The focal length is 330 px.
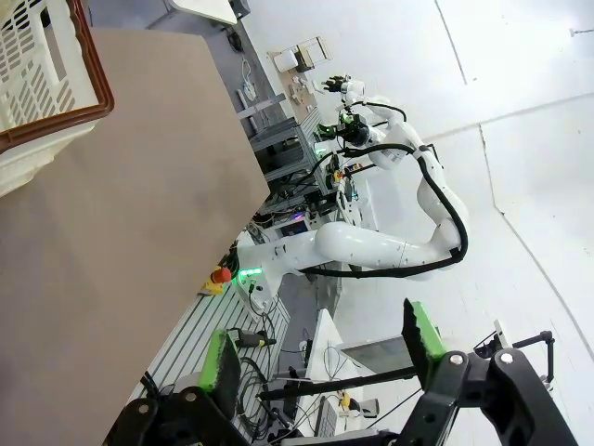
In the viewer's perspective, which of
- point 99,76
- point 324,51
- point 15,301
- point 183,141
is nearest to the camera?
point 99,76

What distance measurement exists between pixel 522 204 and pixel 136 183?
4656 millimetres

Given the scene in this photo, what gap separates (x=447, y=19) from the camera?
11.017 feet

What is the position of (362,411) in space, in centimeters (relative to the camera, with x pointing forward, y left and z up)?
(152.8, -29.7, -86.6)

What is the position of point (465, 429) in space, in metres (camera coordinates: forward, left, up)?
(1.684, -1.004, -1.179)

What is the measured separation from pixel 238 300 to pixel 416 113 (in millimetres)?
3961

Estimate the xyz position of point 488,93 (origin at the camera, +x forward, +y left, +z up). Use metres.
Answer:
(3.612, -2.398, 1.894)

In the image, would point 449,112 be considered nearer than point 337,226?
No

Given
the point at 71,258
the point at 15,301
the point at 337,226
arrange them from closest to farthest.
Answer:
1. the point at 15,301
2. the point at 71,258
3. the point at 337,226

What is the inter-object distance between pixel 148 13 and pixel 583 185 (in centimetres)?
543.5

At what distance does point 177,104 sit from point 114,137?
260 millimetres

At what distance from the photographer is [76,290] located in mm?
394

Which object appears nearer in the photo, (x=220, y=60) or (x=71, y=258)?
(x=71, y=258)

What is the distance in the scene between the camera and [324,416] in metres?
1.126

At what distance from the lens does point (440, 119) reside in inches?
157.83

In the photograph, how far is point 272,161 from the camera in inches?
125.55

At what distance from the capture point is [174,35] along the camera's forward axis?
771mm

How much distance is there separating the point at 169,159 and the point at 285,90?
1967 mm

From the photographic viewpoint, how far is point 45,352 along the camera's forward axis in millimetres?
318

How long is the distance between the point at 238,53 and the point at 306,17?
1094mm

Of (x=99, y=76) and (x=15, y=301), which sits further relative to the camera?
(x=15, y=301)

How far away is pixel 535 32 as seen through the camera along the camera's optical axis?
2.979 meters

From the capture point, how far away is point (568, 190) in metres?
3.499
